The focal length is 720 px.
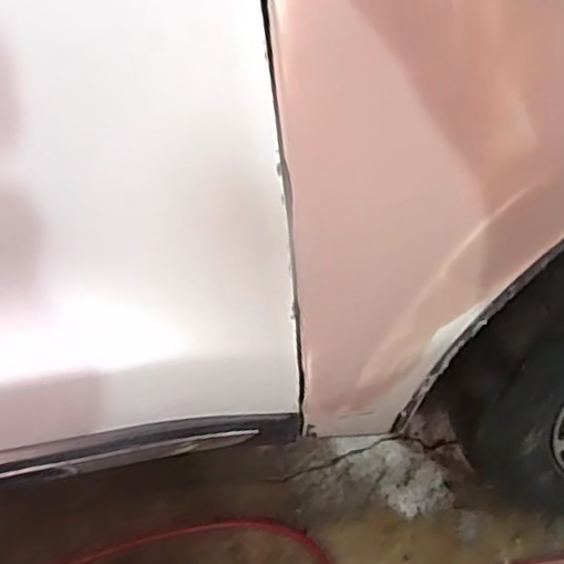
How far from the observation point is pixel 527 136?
368 mm

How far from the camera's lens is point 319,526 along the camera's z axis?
1015 millimetres

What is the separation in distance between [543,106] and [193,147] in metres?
0.176

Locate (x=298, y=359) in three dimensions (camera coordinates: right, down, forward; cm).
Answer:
(1.2, 5.6, 49.6)

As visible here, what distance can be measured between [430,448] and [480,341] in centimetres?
46.4

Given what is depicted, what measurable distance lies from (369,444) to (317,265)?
70.3 centimetres

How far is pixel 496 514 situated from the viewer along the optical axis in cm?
98.4

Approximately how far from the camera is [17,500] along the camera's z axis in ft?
3.597

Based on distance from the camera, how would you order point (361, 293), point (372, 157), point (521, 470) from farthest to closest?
point (521, 470) → point (361, 293) → point (372, 157)

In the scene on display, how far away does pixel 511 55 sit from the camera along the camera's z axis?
0.343m

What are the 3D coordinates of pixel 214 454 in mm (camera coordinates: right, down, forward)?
(-105, 277, 1112)

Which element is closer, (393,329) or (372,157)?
(372,157)

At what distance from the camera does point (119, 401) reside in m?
0.534

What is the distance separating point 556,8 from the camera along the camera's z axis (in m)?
0.327

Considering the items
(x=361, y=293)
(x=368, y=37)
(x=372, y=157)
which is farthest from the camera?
(x=361, y=293)

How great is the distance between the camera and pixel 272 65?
36.1 centimetres

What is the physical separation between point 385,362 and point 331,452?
616mm

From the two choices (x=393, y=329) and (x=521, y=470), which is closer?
(x=393, y=329)

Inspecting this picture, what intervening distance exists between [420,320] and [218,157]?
0.168 meters

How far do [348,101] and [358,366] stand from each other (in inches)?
8.00

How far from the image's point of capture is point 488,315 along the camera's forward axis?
471 millimetres

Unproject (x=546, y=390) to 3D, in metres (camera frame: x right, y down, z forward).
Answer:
(0.245, 0.102, 0.644)
